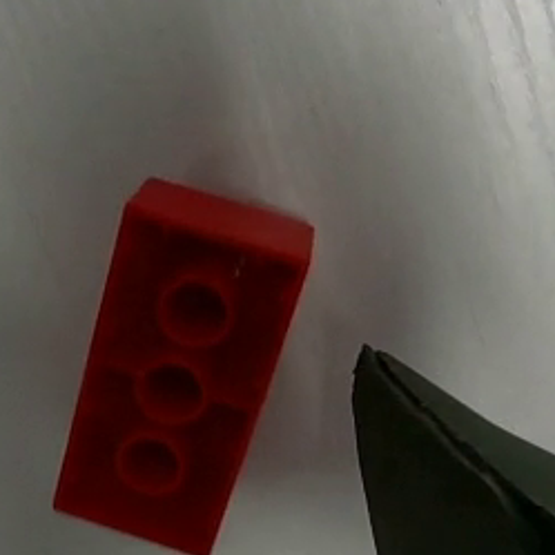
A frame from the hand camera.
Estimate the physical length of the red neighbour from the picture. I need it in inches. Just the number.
2.5

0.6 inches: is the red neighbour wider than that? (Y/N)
Y

